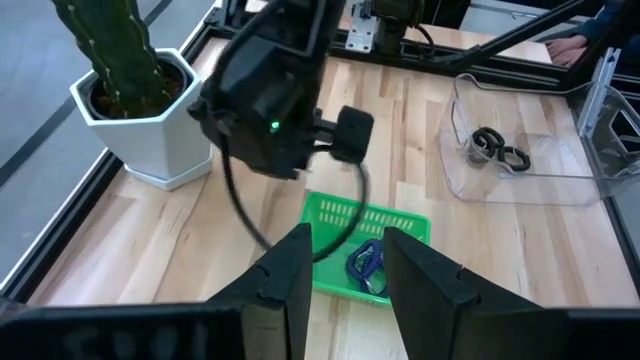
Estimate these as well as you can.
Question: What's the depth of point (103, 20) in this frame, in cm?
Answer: 28

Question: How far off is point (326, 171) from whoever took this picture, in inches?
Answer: 19

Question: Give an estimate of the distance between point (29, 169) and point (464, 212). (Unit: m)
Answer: 1.81

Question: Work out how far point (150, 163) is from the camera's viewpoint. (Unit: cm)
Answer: 41

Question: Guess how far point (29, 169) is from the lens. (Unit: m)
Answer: 1.44

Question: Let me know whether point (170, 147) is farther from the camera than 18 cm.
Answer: yes

